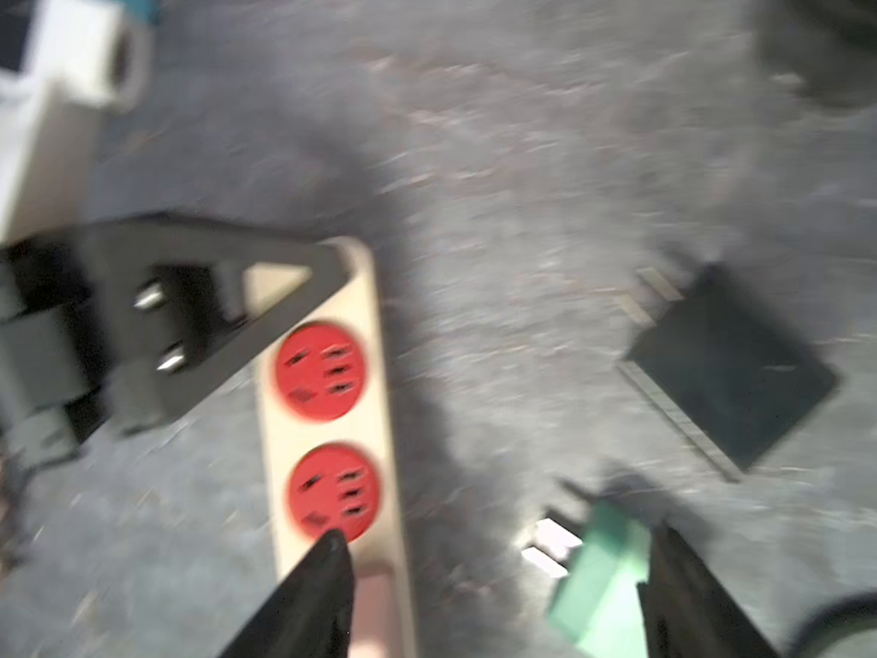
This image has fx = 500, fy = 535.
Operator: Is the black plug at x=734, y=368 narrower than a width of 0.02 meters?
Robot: no
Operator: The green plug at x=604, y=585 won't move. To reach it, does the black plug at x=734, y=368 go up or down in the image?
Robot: down
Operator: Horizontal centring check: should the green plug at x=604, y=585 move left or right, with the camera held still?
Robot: left
